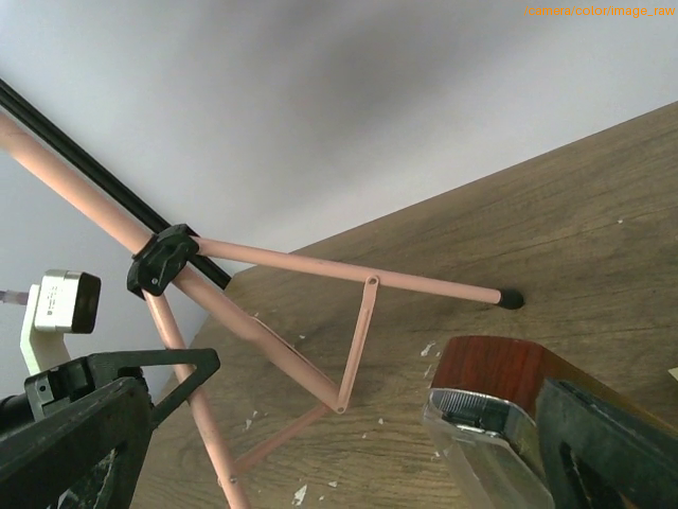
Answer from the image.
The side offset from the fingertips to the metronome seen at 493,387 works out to fifty millimetres to the right.
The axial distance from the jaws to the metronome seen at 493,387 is thirty-five millimetres.
